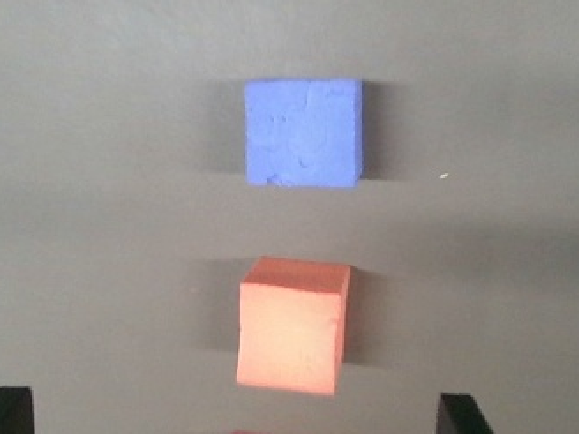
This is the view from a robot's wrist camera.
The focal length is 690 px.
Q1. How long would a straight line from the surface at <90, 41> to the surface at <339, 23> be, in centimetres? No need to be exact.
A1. 16

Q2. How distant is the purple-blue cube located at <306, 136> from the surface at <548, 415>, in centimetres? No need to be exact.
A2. 24

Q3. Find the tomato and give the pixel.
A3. No tomato in this image.

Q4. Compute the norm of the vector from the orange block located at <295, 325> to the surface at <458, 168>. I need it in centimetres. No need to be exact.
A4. 14

